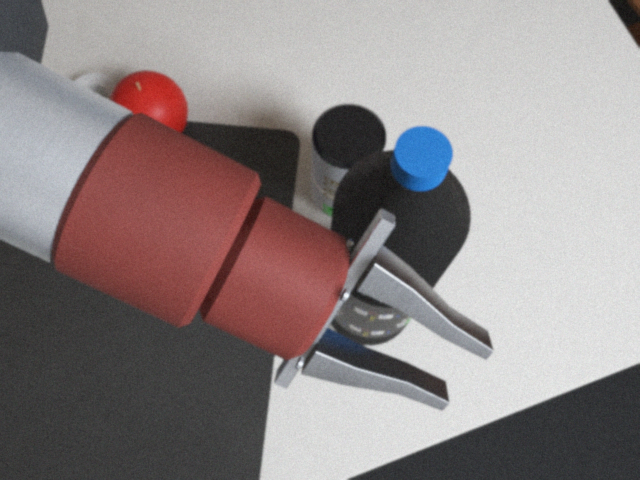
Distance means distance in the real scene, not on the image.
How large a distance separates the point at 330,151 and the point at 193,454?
300 mm

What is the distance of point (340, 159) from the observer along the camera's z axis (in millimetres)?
518

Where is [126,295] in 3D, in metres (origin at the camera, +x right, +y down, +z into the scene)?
(-0.065, 0.019, 0.202)

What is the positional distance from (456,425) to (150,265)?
17.45 inches

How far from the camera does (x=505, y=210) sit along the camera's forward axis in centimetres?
63.7

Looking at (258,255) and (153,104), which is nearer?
(258,255)

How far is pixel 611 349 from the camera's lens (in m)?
0.59

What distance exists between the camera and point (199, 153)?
205mm

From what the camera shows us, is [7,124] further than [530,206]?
No

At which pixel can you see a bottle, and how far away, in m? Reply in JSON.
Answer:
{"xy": [418, 222], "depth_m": 0.338}

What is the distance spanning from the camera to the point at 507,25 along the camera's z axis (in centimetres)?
71.9

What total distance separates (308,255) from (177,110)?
0.45 metres

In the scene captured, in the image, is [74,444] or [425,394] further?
[74,444]

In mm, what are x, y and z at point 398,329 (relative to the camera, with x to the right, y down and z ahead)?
(70, 80, 539)

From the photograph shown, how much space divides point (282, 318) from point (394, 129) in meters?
0.50

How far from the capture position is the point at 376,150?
521mm

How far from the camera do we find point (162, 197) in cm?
19.0

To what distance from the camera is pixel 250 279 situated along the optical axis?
0.20 meters
